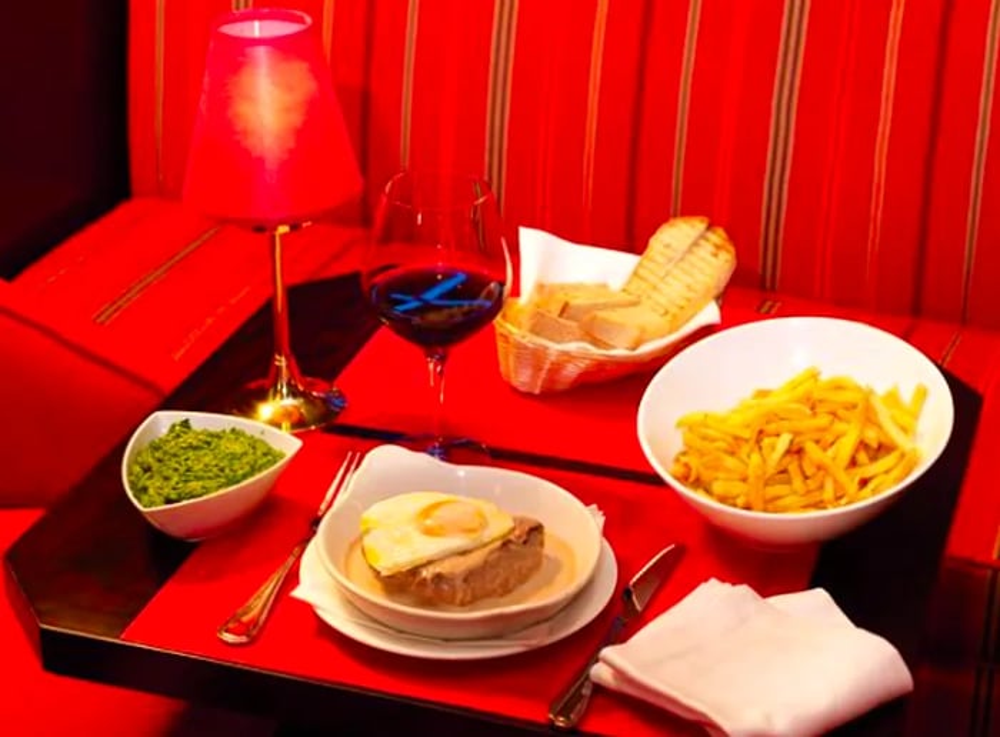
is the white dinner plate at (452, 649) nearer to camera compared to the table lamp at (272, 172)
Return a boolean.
true
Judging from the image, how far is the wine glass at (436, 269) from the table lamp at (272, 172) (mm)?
184 millimeters
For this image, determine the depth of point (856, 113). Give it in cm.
242.8 centimeters
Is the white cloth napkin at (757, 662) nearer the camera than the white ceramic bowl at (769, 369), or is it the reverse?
the white cloth napkin
